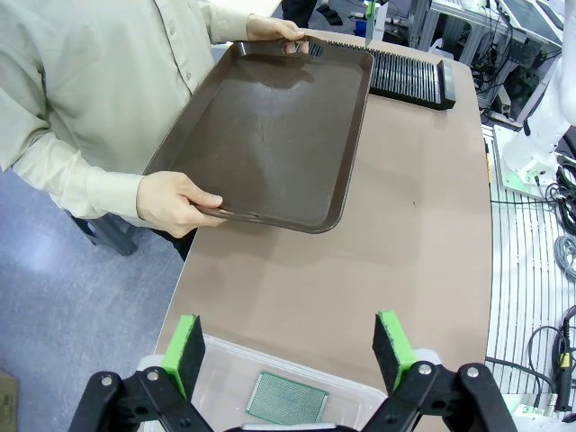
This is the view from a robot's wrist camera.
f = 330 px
Say whether the dark brown tray at column 271, row 135 sits closer to the lens than the point at column 434, row 83 does. Write 1 for yes and 0 for no. -> 1
Distance of the point at column 450, row 33 from camera < 3000 mm? Write 1 for yes and 0 for no. -> 1
Do you think the point at column 130, row 312 or the point at column 270, row 91 is closer to the camera? Tell me briefly. -> Pretty sure it's the point at column 270, row 91.
From the viewpoint of this shot, is the point at column 205, row 187 under 800 mm away? Write 1 for yes and 0 for no. -> 1
is the point at column 518, row 182 behind the point at column 21, row 214 depth-wise
Write 1 for yes and 0 for no. -> 0
